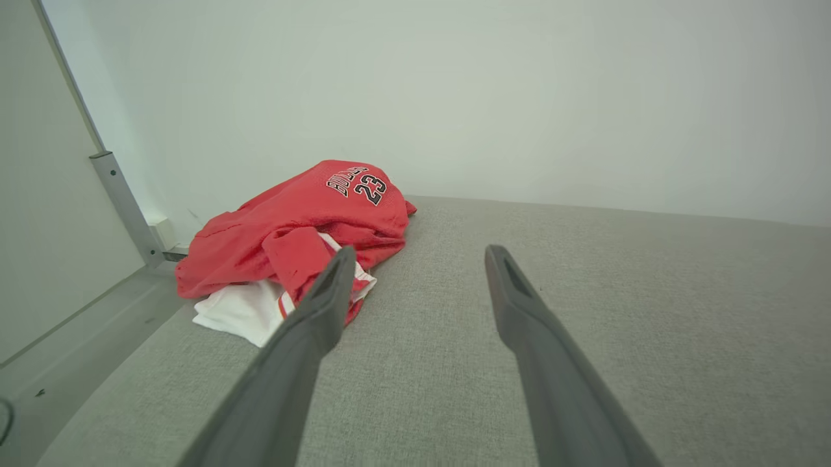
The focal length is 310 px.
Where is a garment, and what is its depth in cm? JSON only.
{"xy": [258, 244], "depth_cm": 27.7}
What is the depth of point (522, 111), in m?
0.578
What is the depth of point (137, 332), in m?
0.725
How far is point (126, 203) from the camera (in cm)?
74.4
